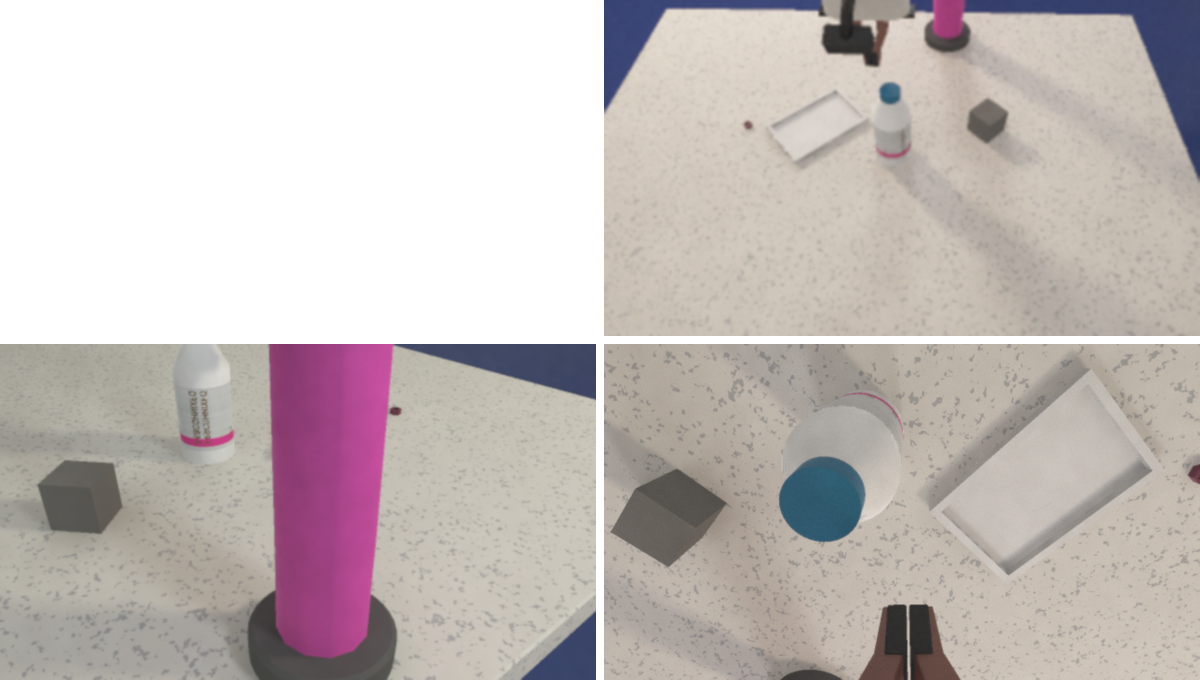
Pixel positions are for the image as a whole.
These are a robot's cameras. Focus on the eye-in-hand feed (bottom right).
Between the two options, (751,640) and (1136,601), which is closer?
(1136,601)

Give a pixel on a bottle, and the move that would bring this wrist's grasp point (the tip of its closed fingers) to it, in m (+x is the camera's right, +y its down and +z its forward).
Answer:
[845,459], offset (-0.025, -0.070, -0.018)

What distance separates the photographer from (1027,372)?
0.225 metres

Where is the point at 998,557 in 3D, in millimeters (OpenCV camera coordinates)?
(82, 38, 283)

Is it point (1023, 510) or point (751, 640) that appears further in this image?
point (751, 640)

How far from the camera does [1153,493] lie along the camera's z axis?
0.852ft

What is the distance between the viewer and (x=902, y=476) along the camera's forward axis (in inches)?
10.17

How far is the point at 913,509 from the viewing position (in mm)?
270

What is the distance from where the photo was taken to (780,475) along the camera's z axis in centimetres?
26.0

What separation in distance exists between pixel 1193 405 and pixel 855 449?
24.5cm

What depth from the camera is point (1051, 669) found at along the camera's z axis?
1.122 ft

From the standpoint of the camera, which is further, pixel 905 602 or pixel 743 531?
pixel 905 602

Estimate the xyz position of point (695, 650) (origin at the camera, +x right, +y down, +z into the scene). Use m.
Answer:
(-0.211, 0.141, 0.342)

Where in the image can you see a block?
[668, 516]

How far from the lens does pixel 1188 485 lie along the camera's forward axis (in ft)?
0.841

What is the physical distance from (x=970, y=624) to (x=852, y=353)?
0.252 meters

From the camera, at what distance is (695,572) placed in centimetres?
30.0

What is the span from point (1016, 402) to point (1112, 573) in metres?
0.176

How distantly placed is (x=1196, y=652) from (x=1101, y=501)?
0.690 ft
